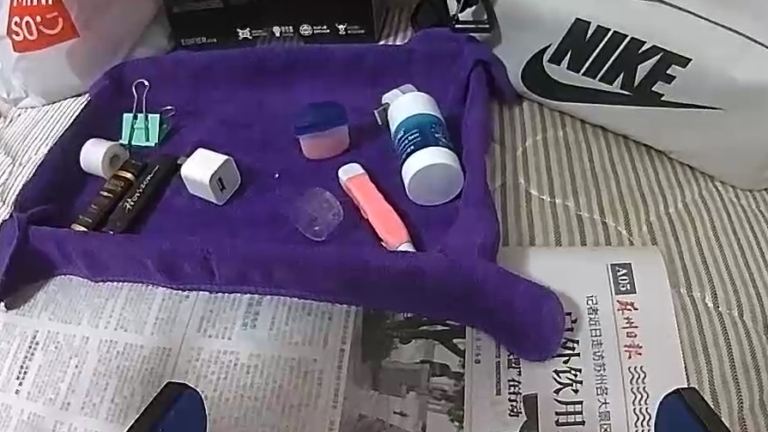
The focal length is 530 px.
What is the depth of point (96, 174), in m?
0.356
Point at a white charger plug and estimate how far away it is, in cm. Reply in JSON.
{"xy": [210, 174], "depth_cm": 31.2}
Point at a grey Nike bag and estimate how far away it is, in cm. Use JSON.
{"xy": [686, 14], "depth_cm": 28.5}
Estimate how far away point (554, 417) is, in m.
0.241
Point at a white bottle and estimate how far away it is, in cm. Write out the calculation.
Position in the image: (422, 147)
Endpoints: (396, 152), (448, 137)
Size in pixels = sqrt((448 - 396)^2 + (152 - 137)^2) = 54 px
Actual size: about 3.3 cm
Distance = focal length * actual size / size in pixels = 530 * 3.3 / 54 = 32.4 cm
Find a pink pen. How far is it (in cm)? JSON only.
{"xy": [377, 207], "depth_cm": 31.1}
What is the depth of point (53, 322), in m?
0.277
